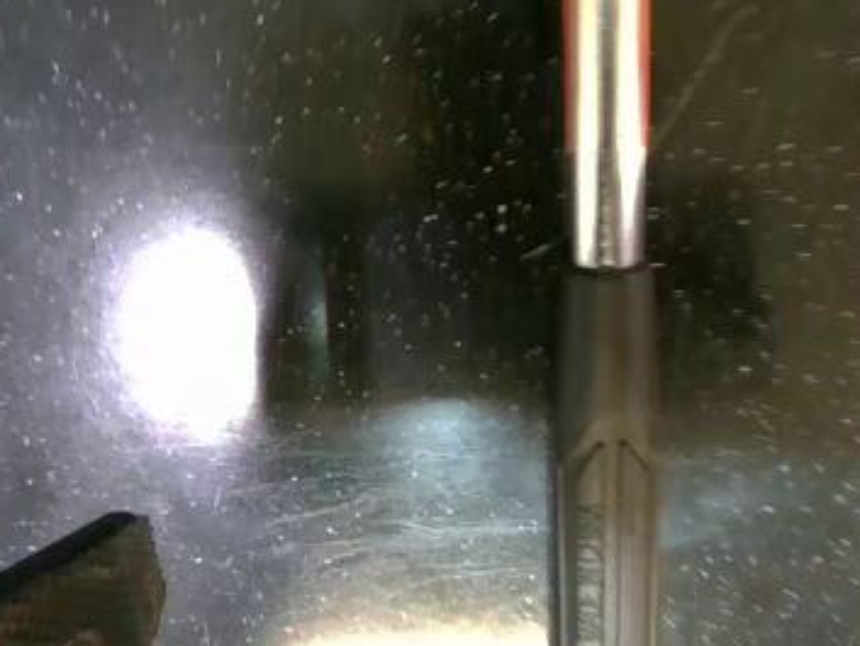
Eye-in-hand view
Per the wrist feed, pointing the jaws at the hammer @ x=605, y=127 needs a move up.
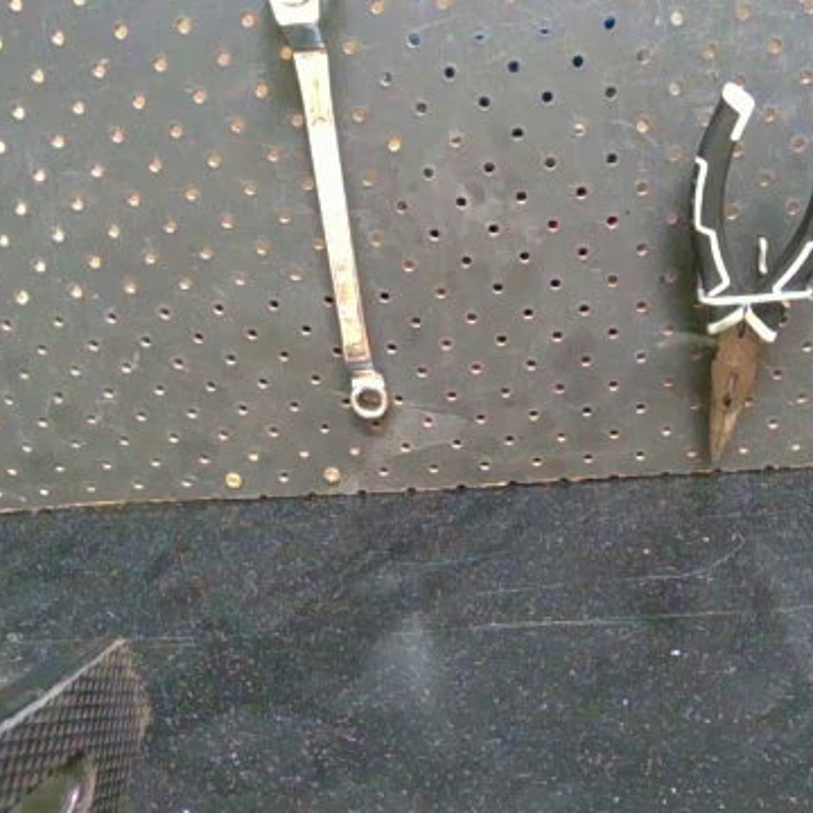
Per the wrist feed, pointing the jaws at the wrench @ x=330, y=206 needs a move up.
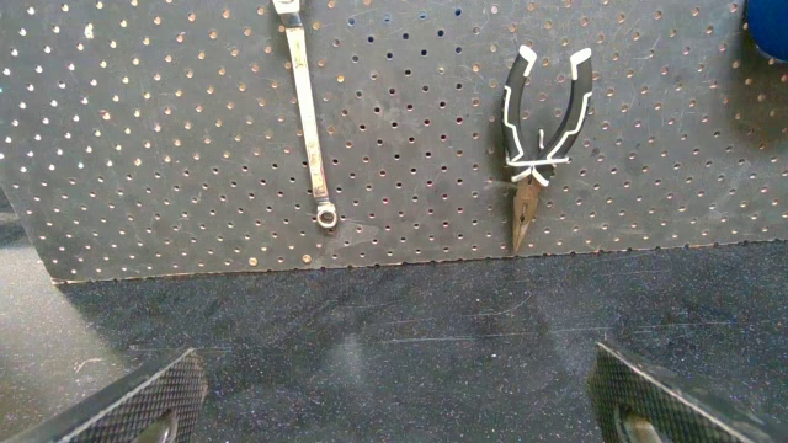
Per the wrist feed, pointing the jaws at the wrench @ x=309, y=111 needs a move up.
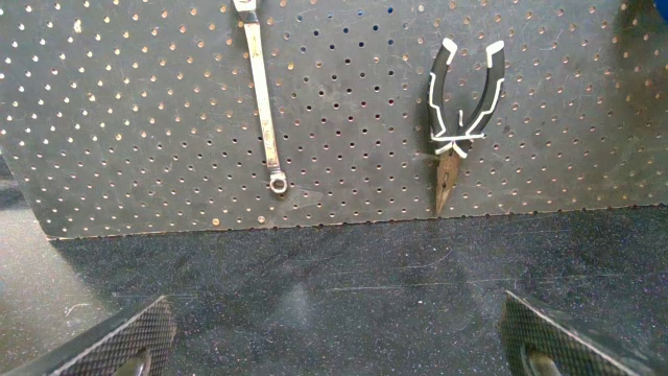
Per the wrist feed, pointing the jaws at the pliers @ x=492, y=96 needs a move up.
